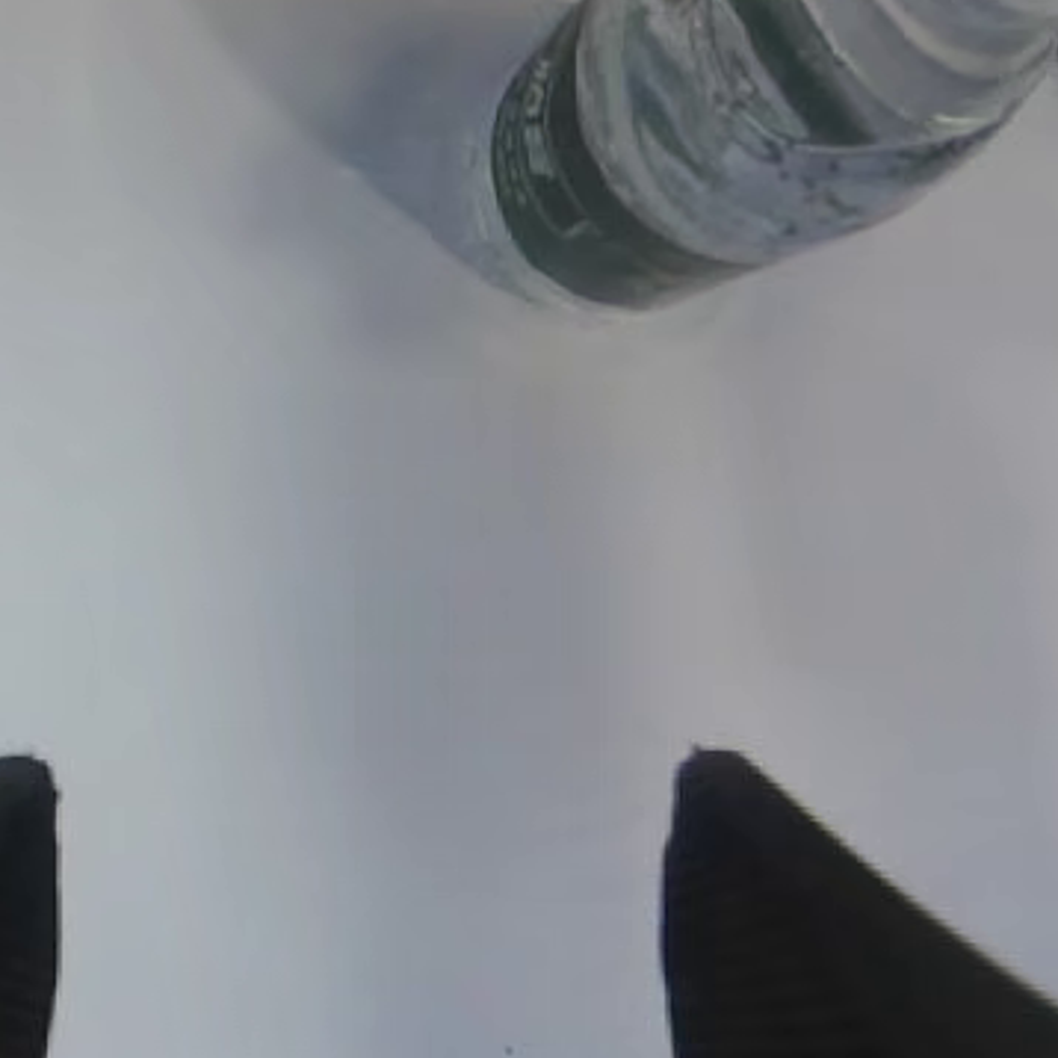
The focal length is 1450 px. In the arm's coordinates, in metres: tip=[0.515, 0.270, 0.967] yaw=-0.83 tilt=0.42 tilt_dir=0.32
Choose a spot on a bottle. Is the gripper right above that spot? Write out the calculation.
Bottle: at (840, 13)
Where the gripper would land: (192, 643)
Error right in the picture ≈ 0.070 m
Error up in the picture ≈ 0.091 m
Picture right, in the arm's axes = (cos(yaw), sin(yaw)) = (cos(-0.83), sin(-0.83)) = (0.675, -0.738)
Picture up, in the arm's axes = (-sin(yaw), cos(yaw)) = (0.738, 0.675)
Move = error right * picture right + error up * picture up = 0.070 * (0.675, -0.738) + 0.091 * (0.738, 0.675) = (0.114, 0.010) m
Goal = tip + move = (0.515, 0.270) + (0.114, 0.010) = (0.629, 0.280) m
Distance to move = sqrt(0.114^2 + 0.010^2) = 0.114 m
Lined up (within 0.02 m)? 0.114 >= 0.02, so no
